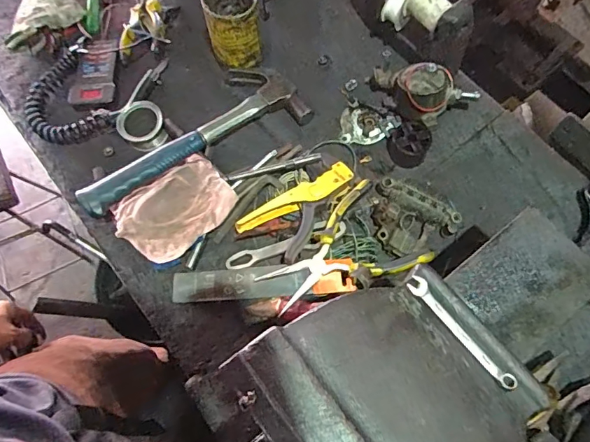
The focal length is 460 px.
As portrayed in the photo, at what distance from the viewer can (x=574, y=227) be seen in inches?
24.28

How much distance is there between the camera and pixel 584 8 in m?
1.941

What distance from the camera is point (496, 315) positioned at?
0.420 m

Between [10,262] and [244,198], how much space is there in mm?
1238

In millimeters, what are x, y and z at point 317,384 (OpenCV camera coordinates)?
(14, 104, 292)

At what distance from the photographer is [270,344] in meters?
0.300

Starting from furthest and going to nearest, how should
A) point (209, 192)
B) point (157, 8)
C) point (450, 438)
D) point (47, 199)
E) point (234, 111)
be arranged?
point (47, 199), point (157, 8), point (234, 111), point (209, 192), point (450, 438)

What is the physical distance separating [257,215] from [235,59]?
254 millimetres

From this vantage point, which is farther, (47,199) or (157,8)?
(47,199)

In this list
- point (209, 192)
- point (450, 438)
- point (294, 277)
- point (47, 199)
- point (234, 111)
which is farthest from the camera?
point (47, 199)

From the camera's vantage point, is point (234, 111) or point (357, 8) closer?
point (234, 111)

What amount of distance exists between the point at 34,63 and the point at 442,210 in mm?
675

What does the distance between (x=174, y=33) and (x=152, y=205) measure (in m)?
0.317

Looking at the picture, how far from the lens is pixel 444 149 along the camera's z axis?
0.660 meters

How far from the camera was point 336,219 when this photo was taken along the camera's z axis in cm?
55.2

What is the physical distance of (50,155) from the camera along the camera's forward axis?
0.682m

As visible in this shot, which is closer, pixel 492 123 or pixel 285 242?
pixel 285 242

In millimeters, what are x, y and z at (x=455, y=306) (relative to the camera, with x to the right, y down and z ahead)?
(135, 72, 385)

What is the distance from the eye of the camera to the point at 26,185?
1.511m

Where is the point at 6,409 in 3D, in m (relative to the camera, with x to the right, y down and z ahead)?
(-0.264, 0.173, 0.424)

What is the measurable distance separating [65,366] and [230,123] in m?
0.390

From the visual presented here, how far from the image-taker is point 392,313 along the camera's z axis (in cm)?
34.4

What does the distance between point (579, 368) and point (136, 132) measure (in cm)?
66.2
